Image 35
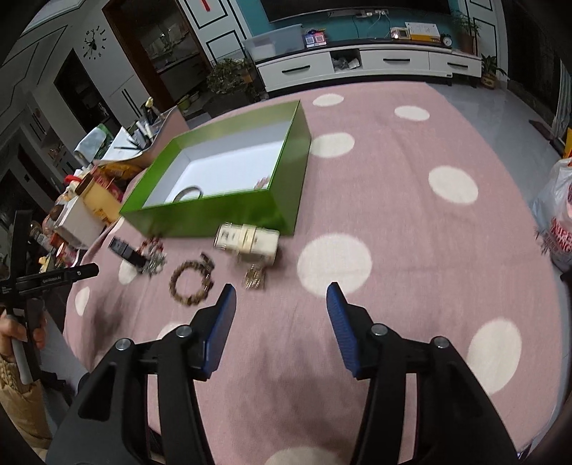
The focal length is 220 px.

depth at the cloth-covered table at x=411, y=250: 0.188 m
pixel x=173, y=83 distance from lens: 2.324 m
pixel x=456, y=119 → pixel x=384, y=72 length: 1.552 m
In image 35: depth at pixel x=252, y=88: 1.663 m
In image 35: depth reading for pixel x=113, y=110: 2.005 m
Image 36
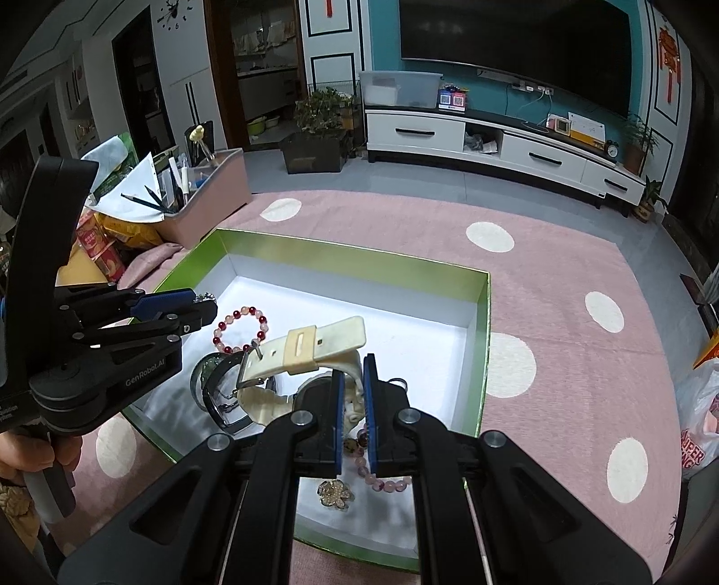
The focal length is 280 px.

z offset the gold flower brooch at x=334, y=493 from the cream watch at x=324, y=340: 0.038 m
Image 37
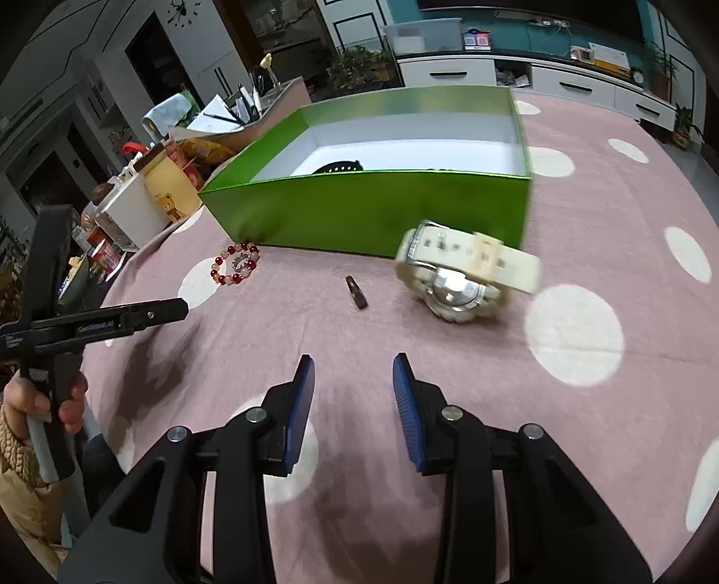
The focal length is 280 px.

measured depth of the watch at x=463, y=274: 0.115 m
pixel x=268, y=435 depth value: 0.072 m
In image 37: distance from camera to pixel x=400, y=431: 0.129 m
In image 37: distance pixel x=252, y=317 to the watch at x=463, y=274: 0.161 m
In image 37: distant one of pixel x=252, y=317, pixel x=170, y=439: pixel x=252, y=317
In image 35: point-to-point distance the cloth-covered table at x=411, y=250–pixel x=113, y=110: 3.501 m
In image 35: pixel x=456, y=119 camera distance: 0.278 m
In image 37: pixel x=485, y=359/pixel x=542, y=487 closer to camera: pixel x=542, y=487
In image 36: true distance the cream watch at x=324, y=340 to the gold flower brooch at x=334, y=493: 0.120 m
